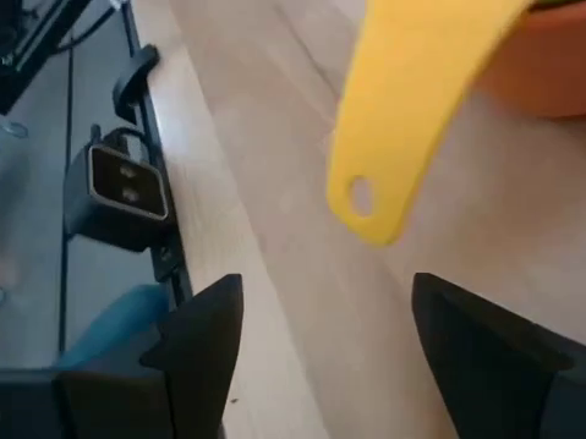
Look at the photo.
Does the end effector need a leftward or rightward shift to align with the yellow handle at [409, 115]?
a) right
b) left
a) right
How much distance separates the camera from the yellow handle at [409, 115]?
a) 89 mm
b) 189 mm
a) 89 mm
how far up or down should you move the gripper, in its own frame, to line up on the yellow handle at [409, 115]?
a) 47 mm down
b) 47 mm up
b) 47 mm up
